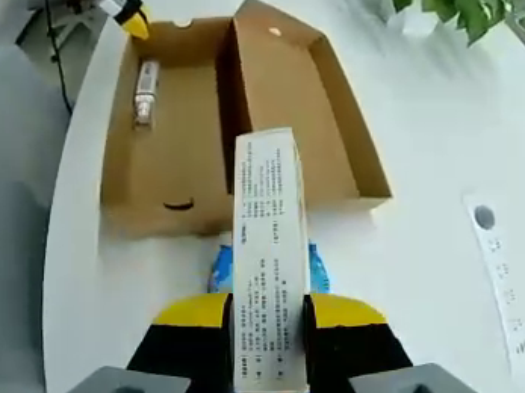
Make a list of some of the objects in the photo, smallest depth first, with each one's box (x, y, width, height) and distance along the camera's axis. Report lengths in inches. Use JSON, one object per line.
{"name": "blue plastic packet", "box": [209, 243, 121, 50], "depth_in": 11.2}
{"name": "small white bottle", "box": [133, 60, 26, 65], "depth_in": 16.8}

